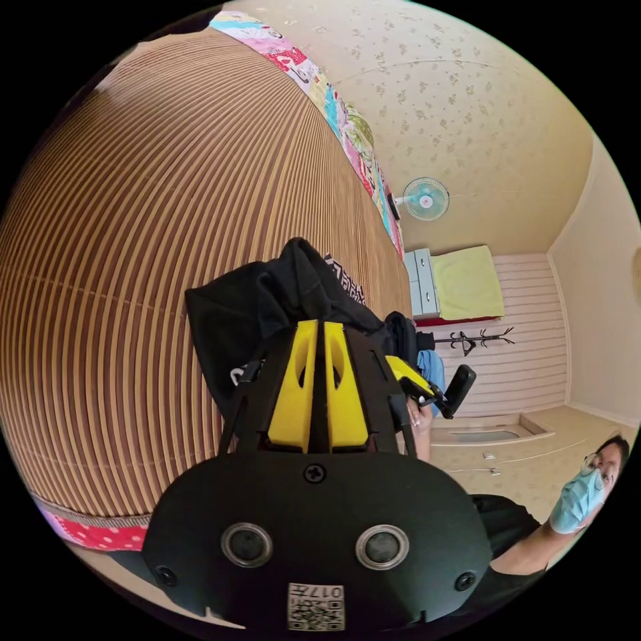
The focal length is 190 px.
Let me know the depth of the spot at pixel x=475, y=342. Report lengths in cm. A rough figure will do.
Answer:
195
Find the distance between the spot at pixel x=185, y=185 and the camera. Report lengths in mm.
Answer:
110
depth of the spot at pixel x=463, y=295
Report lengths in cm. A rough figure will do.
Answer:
199
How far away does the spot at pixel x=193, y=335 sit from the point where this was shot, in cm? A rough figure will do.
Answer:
12
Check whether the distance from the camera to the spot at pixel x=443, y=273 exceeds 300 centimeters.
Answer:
No
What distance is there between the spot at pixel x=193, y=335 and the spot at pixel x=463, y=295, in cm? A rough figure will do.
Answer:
268
